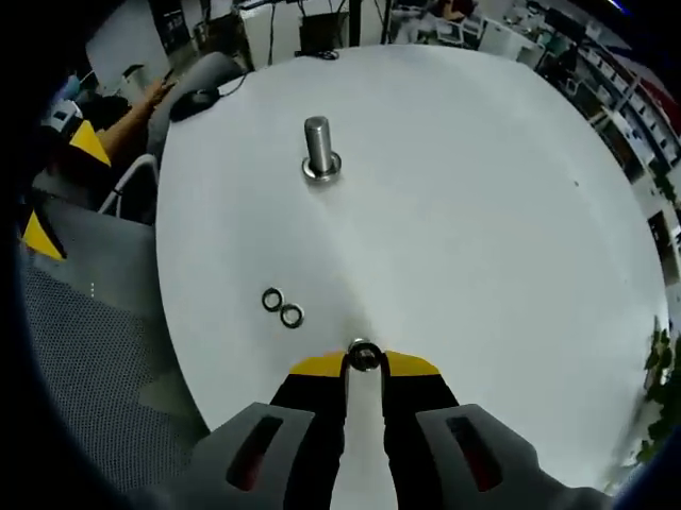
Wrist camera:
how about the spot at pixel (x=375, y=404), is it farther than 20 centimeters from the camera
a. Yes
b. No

b. No

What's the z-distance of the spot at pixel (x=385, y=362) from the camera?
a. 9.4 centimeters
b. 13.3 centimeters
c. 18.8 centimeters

a. 9.4 centimeters

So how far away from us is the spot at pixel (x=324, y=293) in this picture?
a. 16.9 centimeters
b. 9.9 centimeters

a. 16.9 centimeters

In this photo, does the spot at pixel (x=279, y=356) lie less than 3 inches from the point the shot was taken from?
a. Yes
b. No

b. No

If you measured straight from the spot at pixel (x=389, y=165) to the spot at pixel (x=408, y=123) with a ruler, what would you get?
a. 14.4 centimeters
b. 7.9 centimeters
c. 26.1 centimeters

b. 7.9 centimeters

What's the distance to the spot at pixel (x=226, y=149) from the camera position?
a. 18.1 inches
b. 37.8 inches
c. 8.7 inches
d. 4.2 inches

c. 8.7 inches

